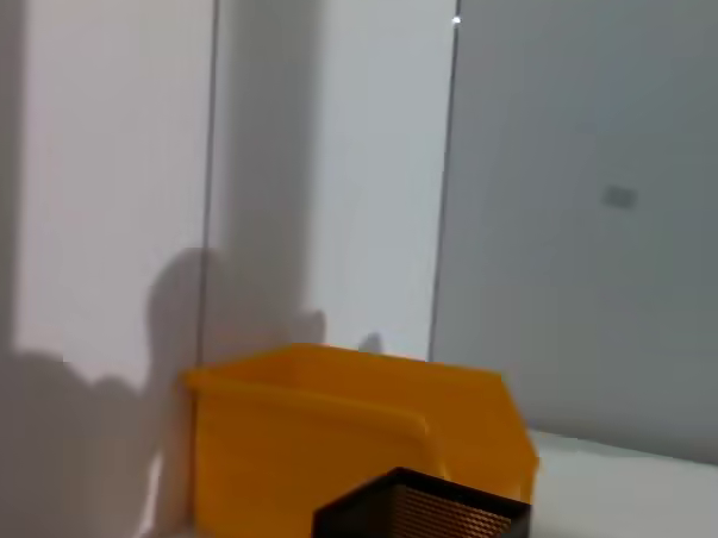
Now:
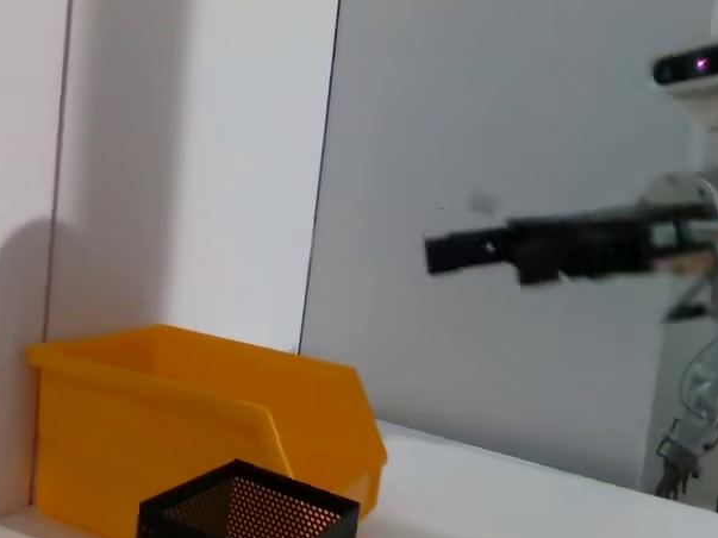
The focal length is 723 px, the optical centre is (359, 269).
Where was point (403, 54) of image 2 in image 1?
[513, 53]
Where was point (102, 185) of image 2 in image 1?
[241, 213]
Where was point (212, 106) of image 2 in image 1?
[333, 127]
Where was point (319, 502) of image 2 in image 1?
[488, 507]
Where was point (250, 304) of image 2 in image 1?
[382, 317]
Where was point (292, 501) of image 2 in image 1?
[459, 507]
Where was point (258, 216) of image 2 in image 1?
[383, 230]
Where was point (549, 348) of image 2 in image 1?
[701, 340]
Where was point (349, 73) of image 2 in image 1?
[460, 79]
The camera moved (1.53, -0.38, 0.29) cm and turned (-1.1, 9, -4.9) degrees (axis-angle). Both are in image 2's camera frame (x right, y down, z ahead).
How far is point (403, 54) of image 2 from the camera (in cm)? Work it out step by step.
In image 1: (513, 53)
Lens distortion: small
Without the rotation = (513, 53) rotated by (1.1, -9, 4.9) degrees = (416, 52)
Disparity in x = 416 - 403 = 13 px
Pixels from centre = 416 - 359 = 57 px
Depth = (focal length × move right - pixels from centre × move ahead) / disparity = (723 × 1.53 - 57 × 0.29) / 13 = (1106.19 - 16.53) / 13 = 1089.66 / 13 = 83.8 cm
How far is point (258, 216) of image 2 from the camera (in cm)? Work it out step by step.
In image 1: (383, 230)
Lens distortion: small
Without the rotation = (383, 230) rotated by (1.1, -9, 4.9) degrees = (273, 213)
Disparity in x = 273 - 258 = 15 px
Pixels from centre = 273 - 359 = -86 px
Depth = (focal length × move right - pixels from centre × move ahead) / disparity = (723 × 1.53 - (-86) × 0.29) / 15 = (1106.19 - (-24.94)) / 15 = 1131.13 / 15 = 75.4 cm
